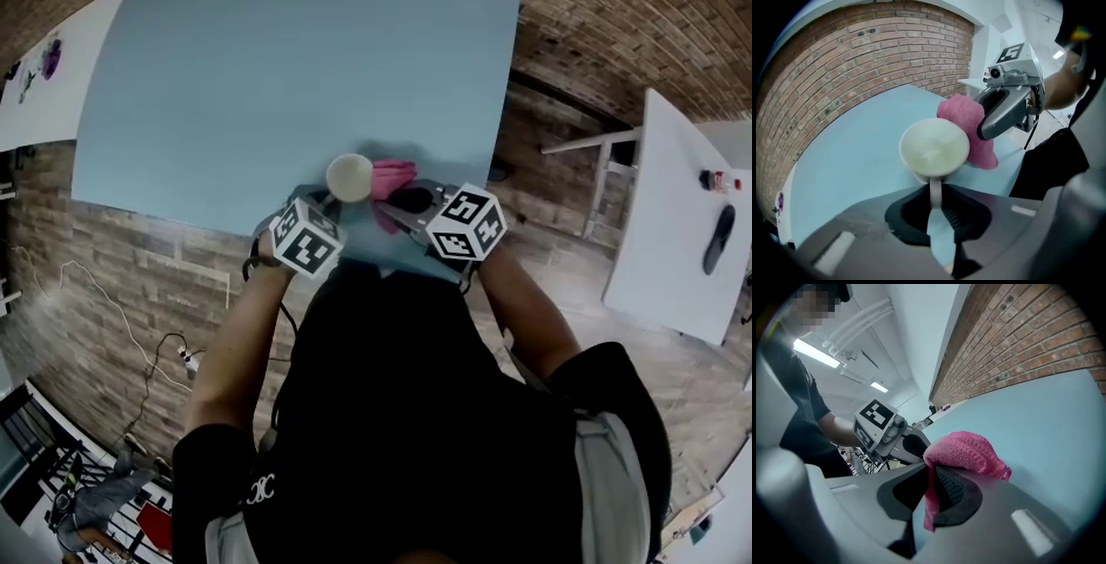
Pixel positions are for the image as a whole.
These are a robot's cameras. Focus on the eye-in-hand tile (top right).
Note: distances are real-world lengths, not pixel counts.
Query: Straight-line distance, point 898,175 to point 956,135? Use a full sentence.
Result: The distance separating point 898,175 and point 956,135 is roughly 13.3 cm.
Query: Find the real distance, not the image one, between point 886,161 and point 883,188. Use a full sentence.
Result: Point 886,161 and point 883,188 are 6.2 cm apart.
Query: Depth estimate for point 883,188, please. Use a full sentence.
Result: In camera coordinates, point 883,188 has a depth of 13.5 cm.
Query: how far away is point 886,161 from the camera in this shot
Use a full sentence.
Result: The distance between the lens and point 886,161 is 17.2 cm.
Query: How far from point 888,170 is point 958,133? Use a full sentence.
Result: A string stretched from point 958,133 to point 888,170 would measure 15.8 cm.
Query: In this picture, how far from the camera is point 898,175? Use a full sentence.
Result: The distance from the camera to point 898,175 is 15.2 cm.
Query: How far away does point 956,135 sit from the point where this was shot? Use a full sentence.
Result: The camera depth at point 956,135 is 10.9 cm.
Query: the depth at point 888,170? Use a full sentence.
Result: Looking through the camera, point 888,170 is about 15.9 cm away.
